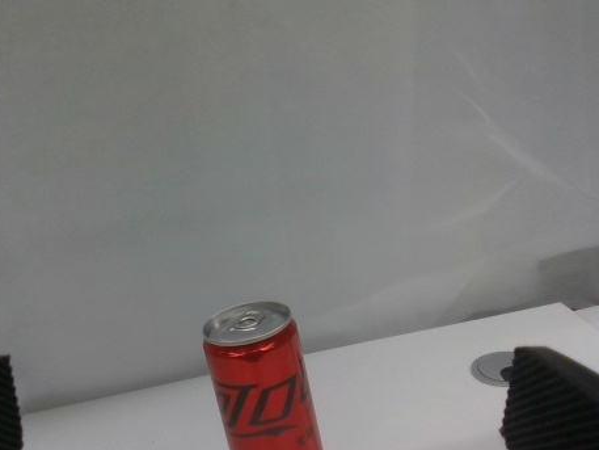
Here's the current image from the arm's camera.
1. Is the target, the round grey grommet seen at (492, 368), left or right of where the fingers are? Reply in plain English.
Compared with the jaws, the round grey grommet seen at (492, 368) is off to the right.
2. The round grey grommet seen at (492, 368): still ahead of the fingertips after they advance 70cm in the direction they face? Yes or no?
no
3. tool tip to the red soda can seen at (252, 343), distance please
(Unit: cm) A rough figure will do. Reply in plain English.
From the fingertips, the distance to the red soda can seen at (252, 343) comes to 18cm.
